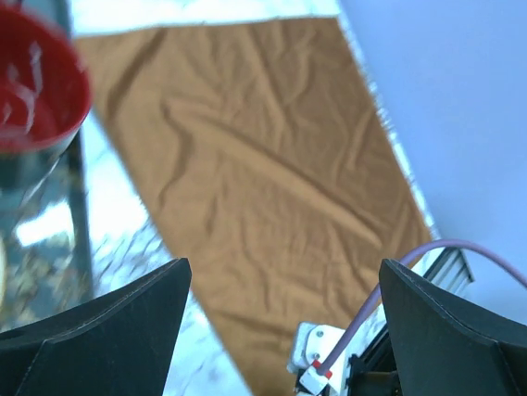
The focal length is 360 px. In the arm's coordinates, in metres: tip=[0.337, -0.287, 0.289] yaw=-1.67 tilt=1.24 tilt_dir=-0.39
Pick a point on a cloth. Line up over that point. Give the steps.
Cloth: at (244, 128)
Going straight down, the gripper lands at: (116, 296)
Offset right in the picture ≈ 0.132 m
Offset up in the picture ≈ 0.226 m
Picture right, in the arm's axes = (cos(yaw), sin(yaw)) = (cos(-1.67), sin(-1.67)) = (-0.099, -0.995)
Picture up, in the arm's axes = (-sin(yaw), cos(yaw)) = (0.995, -0.099)
Move = offset right · picture right + offset up · picture up = 0.132 · (-0.099, -0.995) + 0.226 · (0.995, -0.099) = (0.212, -0.154) m
Target = tip + move = (0.337, -0.287) + (0.212, -0.154) = (0.549, -0.441) m
Distance to move = √(0.212² + (-0.154)²) = 0.262 m
Lined up before the move (within 0.02 m)? 0.262 ≥ 0.02, so no
